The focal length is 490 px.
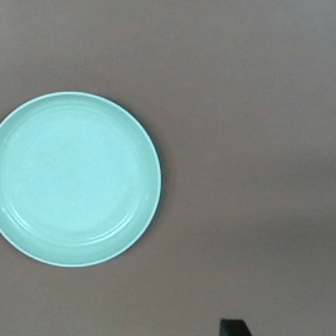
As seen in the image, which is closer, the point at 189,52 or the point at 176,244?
the point at 189,52

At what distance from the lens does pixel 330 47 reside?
0.547 m

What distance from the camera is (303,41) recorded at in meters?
0.543

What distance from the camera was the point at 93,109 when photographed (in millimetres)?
528

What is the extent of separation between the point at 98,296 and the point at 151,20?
1.072ft

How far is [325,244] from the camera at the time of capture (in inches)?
23.40

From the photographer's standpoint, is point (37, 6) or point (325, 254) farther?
point (325, 254)

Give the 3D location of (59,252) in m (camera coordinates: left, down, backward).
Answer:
(0.126, 0.097, -0.556)

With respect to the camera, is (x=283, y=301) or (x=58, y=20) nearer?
(x=58, y=20)

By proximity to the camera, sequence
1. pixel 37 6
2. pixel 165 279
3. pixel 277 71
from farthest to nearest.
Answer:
pixel 165 279 > pixel 277 71 > pixel 37 6

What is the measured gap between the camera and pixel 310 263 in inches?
23.53

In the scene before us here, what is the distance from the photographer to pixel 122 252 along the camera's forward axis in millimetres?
552

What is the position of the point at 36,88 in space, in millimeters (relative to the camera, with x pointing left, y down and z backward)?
(147, -89, -528)

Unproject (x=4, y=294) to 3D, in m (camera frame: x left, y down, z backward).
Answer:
(0.199, 0.154, -0.577)

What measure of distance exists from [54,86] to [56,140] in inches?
2.38

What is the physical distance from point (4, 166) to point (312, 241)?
36.7cm

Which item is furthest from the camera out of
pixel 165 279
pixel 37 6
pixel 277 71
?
pixel 165 279

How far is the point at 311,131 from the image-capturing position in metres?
0.565

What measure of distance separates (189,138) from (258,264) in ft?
0.565

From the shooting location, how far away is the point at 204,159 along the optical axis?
1.841 ft

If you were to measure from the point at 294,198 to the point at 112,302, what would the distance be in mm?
248

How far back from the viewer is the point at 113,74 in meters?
0.532

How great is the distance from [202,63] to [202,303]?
0.284 m
